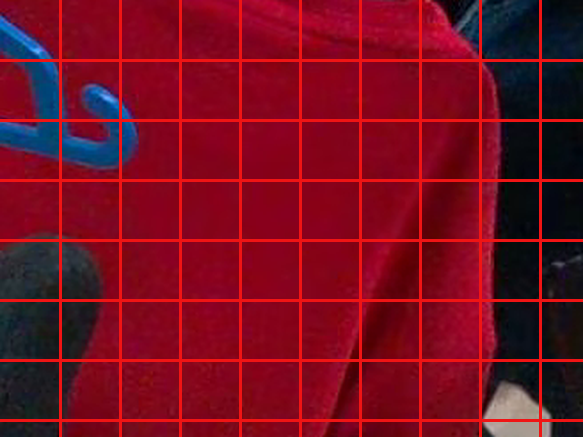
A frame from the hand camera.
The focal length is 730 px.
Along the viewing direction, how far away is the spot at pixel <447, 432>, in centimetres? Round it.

approx. 38 cm

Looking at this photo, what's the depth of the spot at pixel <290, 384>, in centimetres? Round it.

approx. 37 cm

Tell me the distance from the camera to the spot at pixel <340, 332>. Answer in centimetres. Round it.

approx. 34 cm

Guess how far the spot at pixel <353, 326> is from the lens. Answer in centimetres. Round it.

approx. 34 cm

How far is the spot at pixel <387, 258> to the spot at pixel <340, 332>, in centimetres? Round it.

approx. 5 cm

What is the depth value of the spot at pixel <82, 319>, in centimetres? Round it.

approx. 9 cm

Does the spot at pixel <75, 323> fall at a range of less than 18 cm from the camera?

yep

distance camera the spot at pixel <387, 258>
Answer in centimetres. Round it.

approx. 31 cm

